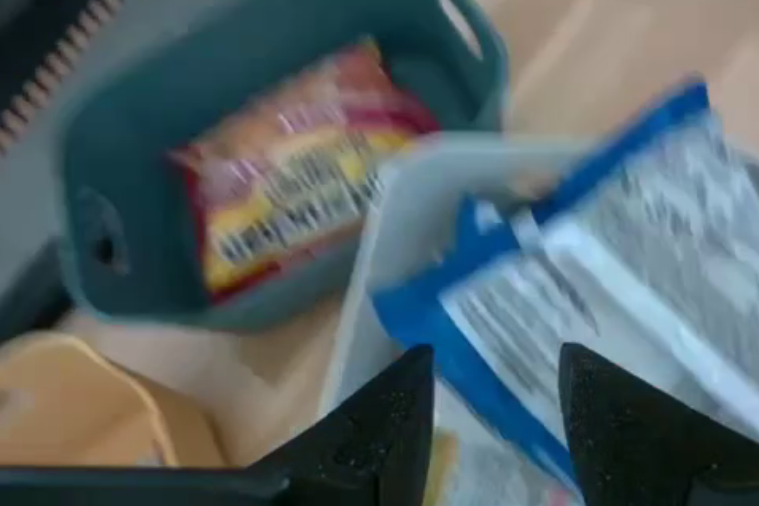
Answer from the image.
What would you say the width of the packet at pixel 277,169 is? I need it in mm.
128 mm
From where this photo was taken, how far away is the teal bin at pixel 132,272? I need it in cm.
24.1 cm
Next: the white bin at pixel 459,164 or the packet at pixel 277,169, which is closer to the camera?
The white bin
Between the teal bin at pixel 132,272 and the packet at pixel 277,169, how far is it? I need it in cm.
8.4 cm
